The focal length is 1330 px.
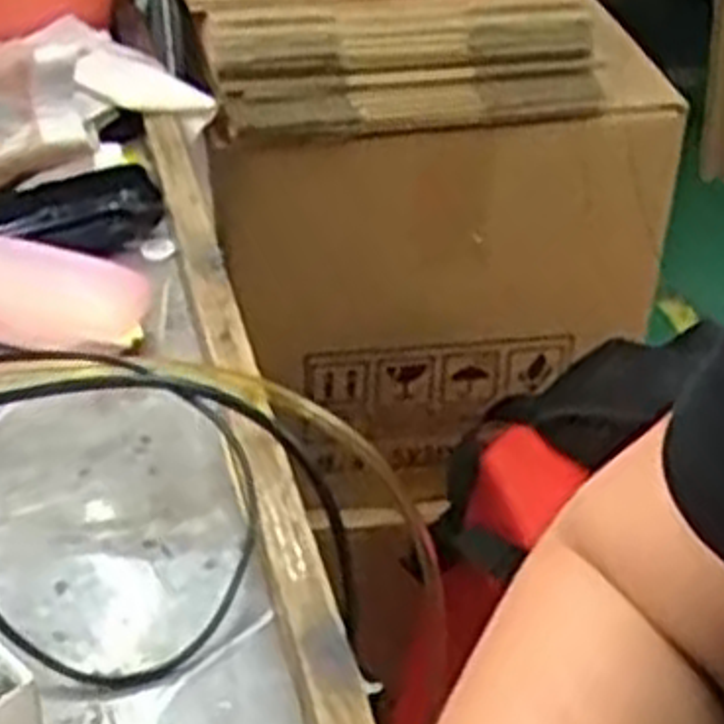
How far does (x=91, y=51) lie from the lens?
0.730 meters

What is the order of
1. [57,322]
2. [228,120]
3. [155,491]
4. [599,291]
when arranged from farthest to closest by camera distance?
[599,291], [228,120], [57,322], [155,491]

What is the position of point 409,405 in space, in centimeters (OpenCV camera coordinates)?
(3.4, 3.1, 96.4)

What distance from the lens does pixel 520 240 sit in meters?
0.917

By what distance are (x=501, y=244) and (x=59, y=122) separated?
0.333 m

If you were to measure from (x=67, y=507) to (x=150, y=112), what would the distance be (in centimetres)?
30.2

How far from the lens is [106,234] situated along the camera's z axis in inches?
27.96

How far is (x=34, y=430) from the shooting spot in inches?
23.17

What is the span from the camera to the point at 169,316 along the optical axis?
667mm

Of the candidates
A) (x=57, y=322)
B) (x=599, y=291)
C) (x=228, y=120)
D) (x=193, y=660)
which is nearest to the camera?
(x=193, y=660)

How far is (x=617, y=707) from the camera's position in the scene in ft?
1.155

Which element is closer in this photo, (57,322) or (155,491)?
(155,491)

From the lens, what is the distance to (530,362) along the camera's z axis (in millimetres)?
977

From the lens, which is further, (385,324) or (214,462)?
(385,324)

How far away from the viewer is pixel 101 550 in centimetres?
54.2

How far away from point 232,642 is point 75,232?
11.19 inches

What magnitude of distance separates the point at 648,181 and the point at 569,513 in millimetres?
542

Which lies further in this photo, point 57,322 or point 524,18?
point 524,18

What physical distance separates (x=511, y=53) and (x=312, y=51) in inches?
4.96

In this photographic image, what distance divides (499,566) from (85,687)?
1.330 feet

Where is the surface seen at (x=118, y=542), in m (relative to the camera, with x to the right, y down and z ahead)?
(-0.100, 0.075, 0.545)

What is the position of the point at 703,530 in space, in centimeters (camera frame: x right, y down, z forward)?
(8.9, 4.4, 35.8)

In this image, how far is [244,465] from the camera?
0.556 metres
